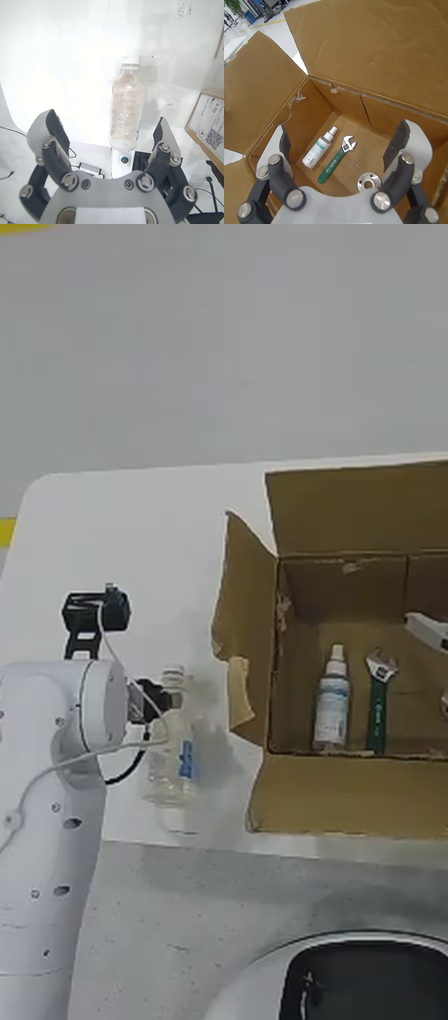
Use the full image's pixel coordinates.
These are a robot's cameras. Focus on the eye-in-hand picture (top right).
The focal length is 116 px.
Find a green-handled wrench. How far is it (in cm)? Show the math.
Position in the image: (336, 161)
Edges: (323, 183), (353, 136)
Size in pixels = √((353 − 323)² + (183 − 136)²) = 56 px
Actual size ≈ 15.2 cm
Distance = focal length × actual size / size in pixels = 116 × 15.2 / 56 = 31.5 cm
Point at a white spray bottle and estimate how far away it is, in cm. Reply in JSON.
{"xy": [320, 147], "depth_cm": 31.8}
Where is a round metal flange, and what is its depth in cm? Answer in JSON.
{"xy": [367, 182], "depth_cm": 26.0}
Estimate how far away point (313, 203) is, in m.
0.057
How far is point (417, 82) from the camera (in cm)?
12.7
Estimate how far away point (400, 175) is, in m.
0.069
